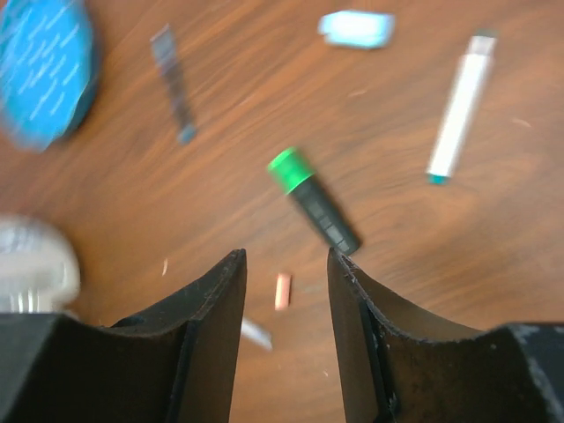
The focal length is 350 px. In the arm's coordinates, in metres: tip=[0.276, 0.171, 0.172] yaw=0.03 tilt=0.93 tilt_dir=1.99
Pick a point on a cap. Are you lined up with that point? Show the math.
Cap: at (291, 169)
Where the gripper would land, going straight down: (374, 231)
Offset right in the image ≈ -0.066 m
Offset up in the image ≈ 0.052 m
Image right, in the arm's axes = (cos(yaw), sin(yaw)) = (cos(0.03), sin(0.03)) = (1.000, 0.030)
Image up, in the arm's axes = (-sin(yaw), cos(yaw)) = (-0.030, 1.000)
Move = offset right · image right + offset up · image up = -0.066 · (1.000, 0.030) + 0.052 · (-0.030, 1.000) = (-0.068, 0.050) m
Goal = tip + move = (0.276, 0.171) + (-0.068, 0.050) = (0.208, 0.221) m
Length of the move = √((-0.068)² + 0.050²) = 0.084 m
Lined up (within 0.02 m)? 0.084 ≥ 0.02, so no
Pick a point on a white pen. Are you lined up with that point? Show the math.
White pen: at (472, 68)
Where the gripper would land, going straight down: (374, 231)
Offset right in the image ≈ 0.072 m
Offset up in the image ≈ 0.118 m
Image right, in the arm's axes = (cos(yaw), sin(yaw)) = (cos(0.03), sin(0.03)) = (1.000, 0.030)
Image up, in the arm's axes = (-sin(yaw), cos(yaw)) = (-0.030, 1.000)
Move = offset right · image right + offset up · image up = 0.072 · (1.000, 0.030) + 0.118 · (-0.030, 1.000) = (0.068, 0.120) m
Goal = tip + move = (0.276, 0.171) + (0.068, 0.120) = (0.344, 0.291) m
Length of the move = √(0.068² + 0.120²) = 0.138 m
Lined up (within 0.02 m)? 0.138 ≥ 0.02, so no
